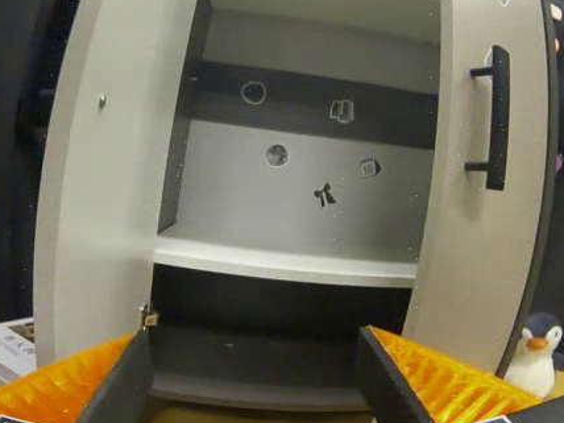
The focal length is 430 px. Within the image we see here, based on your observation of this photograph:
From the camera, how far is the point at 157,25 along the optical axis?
290 mm

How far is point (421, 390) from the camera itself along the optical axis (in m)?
0.109

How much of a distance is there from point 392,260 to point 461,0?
40.2 cm

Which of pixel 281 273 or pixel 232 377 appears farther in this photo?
pixel 232 377

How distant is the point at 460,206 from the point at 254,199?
39.6 centimetres

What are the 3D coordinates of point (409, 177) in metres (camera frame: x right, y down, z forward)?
(0.223, -0.063, 0.712)

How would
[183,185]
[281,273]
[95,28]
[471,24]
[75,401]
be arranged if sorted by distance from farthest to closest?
[183,185], [281,273], [471,24], [95,28], [75,401]

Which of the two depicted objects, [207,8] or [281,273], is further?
[207,8]

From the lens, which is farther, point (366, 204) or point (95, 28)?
point (366, 204)

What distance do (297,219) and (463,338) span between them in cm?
37.3

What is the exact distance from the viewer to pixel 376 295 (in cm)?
73.0

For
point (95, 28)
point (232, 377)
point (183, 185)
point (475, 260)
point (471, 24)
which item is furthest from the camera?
point (183, 185)

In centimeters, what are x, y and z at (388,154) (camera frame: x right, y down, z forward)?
(18.4, -10.7, 70.4)

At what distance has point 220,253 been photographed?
484mm

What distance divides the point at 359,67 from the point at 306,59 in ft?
0.309

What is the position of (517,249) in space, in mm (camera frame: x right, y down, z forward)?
(267, 59, 427)

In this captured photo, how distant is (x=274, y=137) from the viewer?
68.7 cm

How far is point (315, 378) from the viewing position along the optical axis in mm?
558

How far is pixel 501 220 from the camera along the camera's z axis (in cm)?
40.2

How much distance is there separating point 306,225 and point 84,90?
549 mm

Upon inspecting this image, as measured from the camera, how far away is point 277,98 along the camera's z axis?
2.225ft

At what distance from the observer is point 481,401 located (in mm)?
98

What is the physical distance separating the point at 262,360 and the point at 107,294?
37.3 cm
